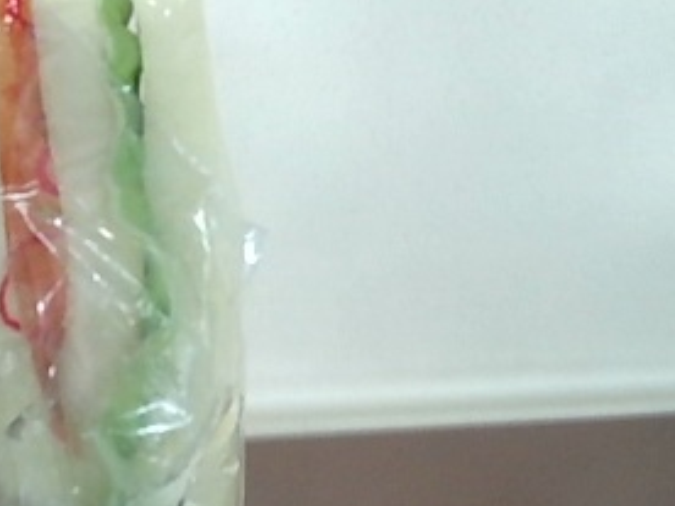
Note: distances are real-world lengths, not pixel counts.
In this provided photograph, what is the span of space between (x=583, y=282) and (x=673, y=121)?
6.8cm

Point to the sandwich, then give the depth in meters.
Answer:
(84, 221), 0.129 meters

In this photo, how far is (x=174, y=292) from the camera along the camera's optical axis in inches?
5.13

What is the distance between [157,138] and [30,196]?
0.065ft

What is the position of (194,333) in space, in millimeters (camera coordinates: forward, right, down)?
(130, -20, 11)

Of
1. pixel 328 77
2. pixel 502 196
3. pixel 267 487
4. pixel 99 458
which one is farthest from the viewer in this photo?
pixel 267 487

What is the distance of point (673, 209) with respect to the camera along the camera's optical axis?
1.231ft

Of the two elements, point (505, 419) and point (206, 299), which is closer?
point (206, 299)

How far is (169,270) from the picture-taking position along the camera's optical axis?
131 mm

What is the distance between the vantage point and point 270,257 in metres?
0.347

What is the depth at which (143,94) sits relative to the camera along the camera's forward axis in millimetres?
134

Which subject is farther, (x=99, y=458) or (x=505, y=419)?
(x=505, y=419)

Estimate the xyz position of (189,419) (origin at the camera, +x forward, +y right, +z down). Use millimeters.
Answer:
(128, -20, 22)

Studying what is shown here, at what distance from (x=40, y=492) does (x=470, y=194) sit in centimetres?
25.4

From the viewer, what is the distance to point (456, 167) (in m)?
0.351

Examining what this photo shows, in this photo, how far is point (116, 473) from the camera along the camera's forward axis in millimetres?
125

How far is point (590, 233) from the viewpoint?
0.371 meters

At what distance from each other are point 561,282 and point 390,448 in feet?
0.309
